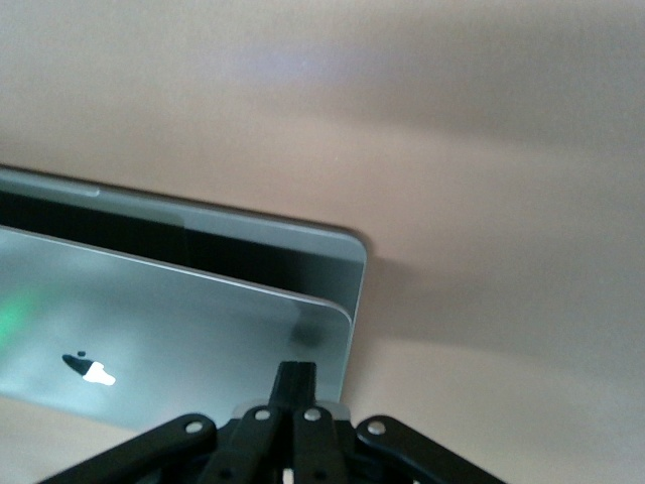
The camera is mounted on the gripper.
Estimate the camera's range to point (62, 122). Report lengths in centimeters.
17.3 cm
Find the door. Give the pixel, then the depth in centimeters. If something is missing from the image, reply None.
None
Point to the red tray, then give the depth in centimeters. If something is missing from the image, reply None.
None
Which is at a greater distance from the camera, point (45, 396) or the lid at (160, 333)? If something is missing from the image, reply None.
point (45, 396)
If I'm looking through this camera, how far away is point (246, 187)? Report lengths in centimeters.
17.2 cm
